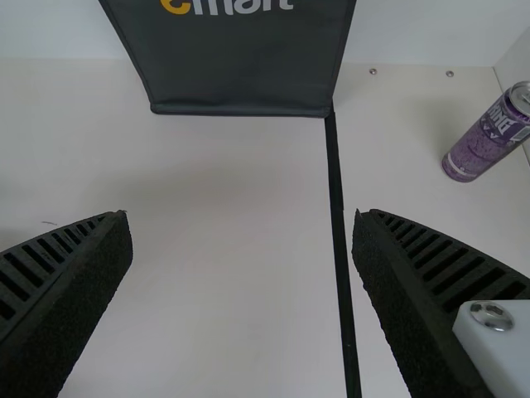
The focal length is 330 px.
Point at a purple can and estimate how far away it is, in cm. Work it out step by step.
Location: (488, 137)
Endpoints: (478, 118), (512, 150)
Span in pixels = sqrt((512 - 478)^2 + (150 - 118)^2) = 47 px
Real span: about 5.8 cm
Depth = focal length * real span / span in pixels = 330 * 5.8 / 47 = 40.7 cm
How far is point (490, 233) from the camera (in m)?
0.464
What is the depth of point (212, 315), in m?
0.409
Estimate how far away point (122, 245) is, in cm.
10.7
